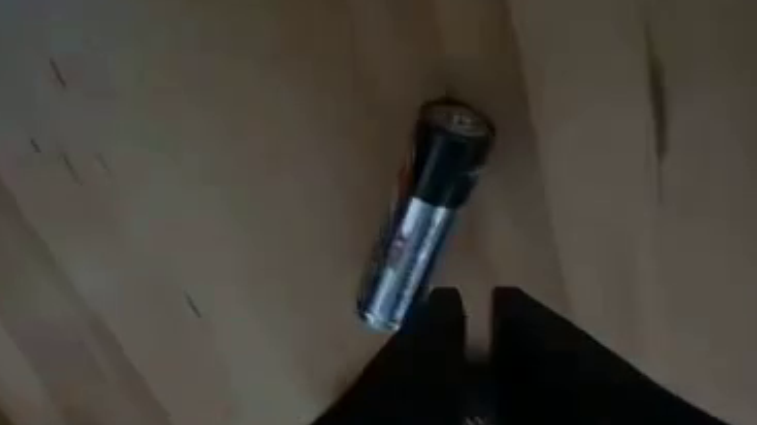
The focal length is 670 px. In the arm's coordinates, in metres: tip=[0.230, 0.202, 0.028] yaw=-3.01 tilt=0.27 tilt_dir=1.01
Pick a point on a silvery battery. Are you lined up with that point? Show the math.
Silvery battery: pixel (421, 217)
Going straight down, the gripper lands at: (491, 235)
Gap right in the picture ≈ -0.012 m
Gap up in the picture ≈ 0.008 m
Picture right, in the arm's axes = (cos(yaw), sin(yaw)) = (cos(-3.01), sin(-3.01)) = (-0.991, -0.131)
Picture up, in the arm's axes = (-sin(yaw), cos(yaw)) = (0.131, -0.991)
Move = gap right * picture right + gap up * picture up = -0.012 * (-0.991, -0.131) + 0.008 * (0.131, -0.991) = (0.013, -0.006) m
Target = tip + move = (0.230, 0.202) + (0.013, -0.006) = (0.243, 0.196) m
Distance to move = sqrt(0.013^2 + (-0.006)^2) = 0.014 m
Lined up (within 0.02 m)? 0.014 < 0.02, so yes
